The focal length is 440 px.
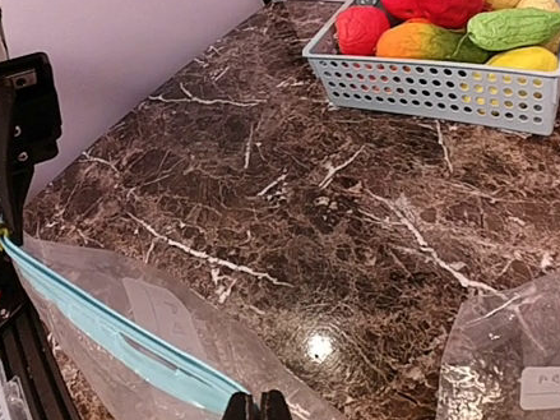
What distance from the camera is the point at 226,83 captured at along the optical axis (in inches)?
27.01

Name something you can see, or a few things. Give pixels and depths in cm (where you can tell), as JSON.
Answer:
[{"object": "bag", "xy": [153, 391]}, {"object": "marble", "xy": [370, 244], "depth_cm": 38.5}]

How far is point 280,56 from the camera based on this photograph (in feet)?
2.228

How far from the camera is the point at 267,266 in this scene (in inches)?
16.31

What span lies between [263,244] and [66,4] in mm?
571

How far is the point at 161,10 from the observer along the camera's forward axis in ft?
2.518

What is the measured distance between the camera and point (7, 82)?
199mm

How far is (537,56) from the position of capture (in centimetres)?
36.8

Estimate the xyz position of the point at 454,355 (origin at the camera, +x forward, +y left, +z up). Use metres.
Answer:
(0.290, -0.127, -0.106)

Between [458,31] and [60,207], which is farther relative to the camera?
[60,207]

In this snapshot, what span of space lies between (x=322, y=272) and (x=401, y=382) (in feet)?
0.412

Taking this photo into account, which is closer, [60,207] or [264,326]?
[264,326]

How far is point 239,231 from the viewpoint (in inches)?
18.03

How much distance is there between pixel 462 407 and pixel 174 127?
55.6 cm

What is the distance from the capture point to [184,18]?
2.642 feet

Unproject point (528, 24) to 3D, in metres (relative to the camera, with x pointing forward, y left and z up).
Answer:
(0.362, -0.252, 0.180)

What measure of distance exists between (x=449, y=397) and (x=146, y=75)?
2.481 feet

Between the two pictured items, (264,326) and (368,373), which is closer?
(368,373)
